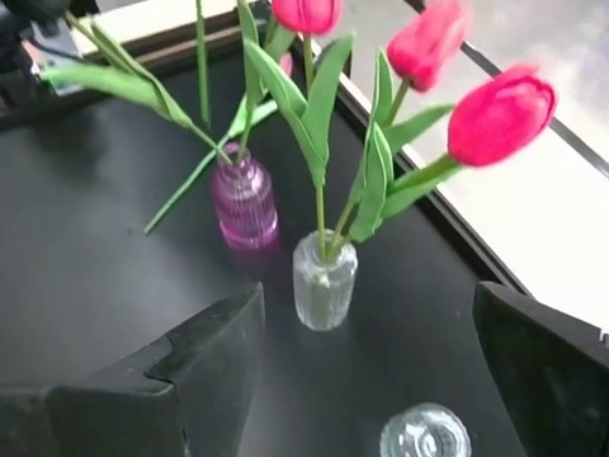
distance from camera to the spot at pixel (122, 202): 511 millimetres
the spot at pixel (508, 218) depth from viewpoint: 1534 millimetres
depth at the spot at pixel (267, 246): 479 millimetres
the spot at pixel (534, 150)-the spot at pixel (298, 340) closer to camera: the spot at pixel (298, 340)
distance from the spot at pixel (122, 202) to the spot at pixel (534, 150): 1725 millimetres
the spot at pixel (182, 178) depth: 528 millimetres
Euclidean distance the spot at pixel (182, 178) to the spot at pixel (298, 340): 252 millimetres
